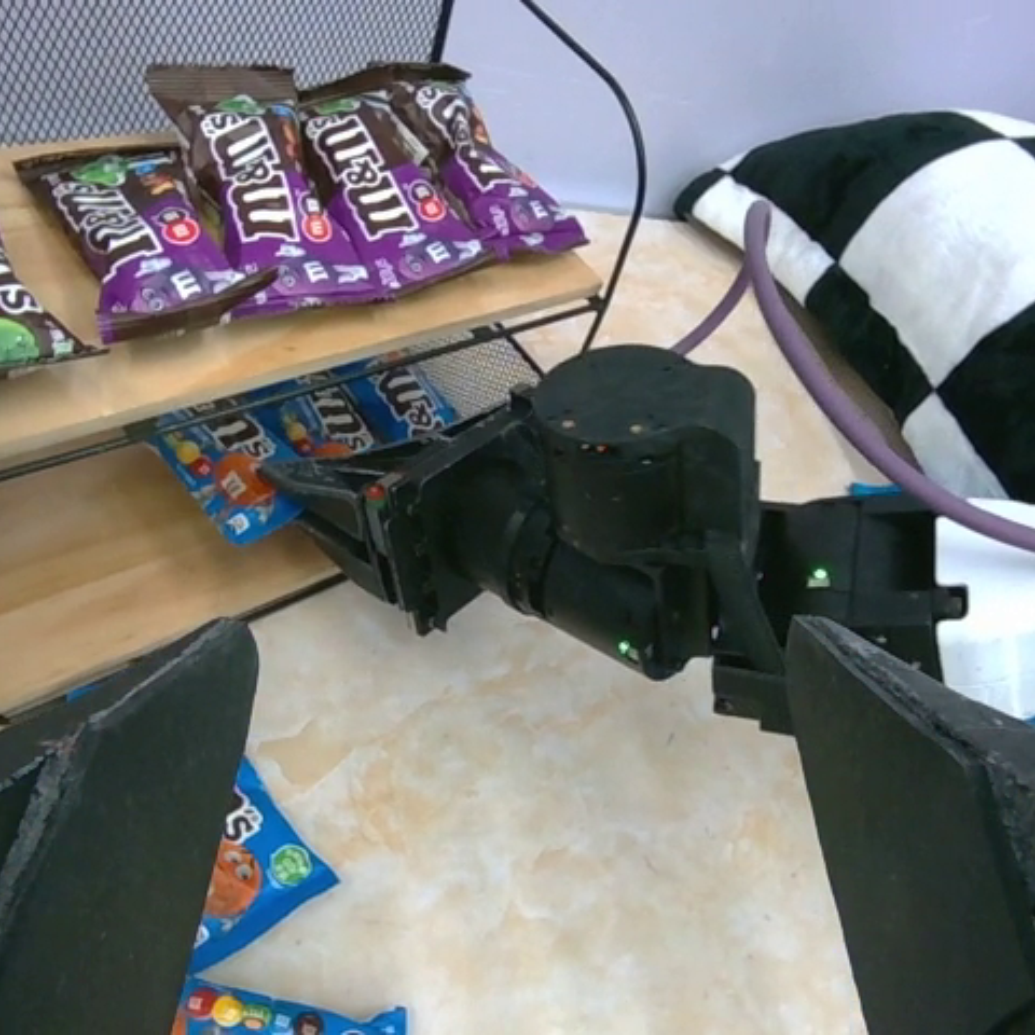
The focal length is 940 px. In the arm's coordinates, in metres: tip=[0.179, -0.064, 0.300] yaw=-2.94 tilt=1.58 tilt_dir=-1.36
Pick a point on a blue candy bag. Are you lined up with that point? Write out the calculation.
Blue candy bag: at (272, 874)
Where the gripper would land if lowered straight down: (307, 1033)
Offset right in the image ~ -0.024 m
Offset up in the image ~ 0.052 m
Image right, in the arm's axes = (cos(yaw), sin(yaw)) = (cos(-2.94), sin(-2.94)) = (-0.980, -0.200)
Image up, in the arm's axes = (-sin(yaw), cos(yaw)) = (0.200, -0.980)
Move = offset right * image right + offset up * image up = -0.024 * (-0.980, -0.200) + 0.052 * (0.200, -0.980) = (0.034, -0.046) m
New position = tip + move = (0.179, -0.064) + (0.034, -0.046) = (0.213, -0.110) m
Distance to move = sqrt(0.034**2 + (-0.046)**2) = 0.057 m
Lined up (within 0.02 m)? 0.057 >= 0.02, so no
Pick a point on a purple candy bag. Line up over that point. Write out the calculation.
Purple candy bag: at (227, 106)
Where the gripper would land if lowered straight down: (307, 1033)
Offset right in the image ~ -0.101 m
Offset up in the image ~ 0.293 m
Image right, in the arm's axes = (cos(yaw), sin(yaw)) = (cos(-2.94), sin(-2.94)) = (-0.980, -0.200)
Image up, in the arm's axes = (-sin(yaw), cos(yaw)) = (0.200, -0.980)
Move = offset right * image right + offset up * image up = -0.101 * (-0.980, -0.200) + 0.293 * (0.200, -0.980) = (0.158, -0.267) m
New position = tip + move = (0.179, -0.064) + (0.158, -0.267) = (0.337, -0.331) m
Distance to move = sqrt(0.158**2 + (-0.267)**2) = 0.310 m
Lined up already (within 0.02 m)? 0.310 >= 0.02, so no
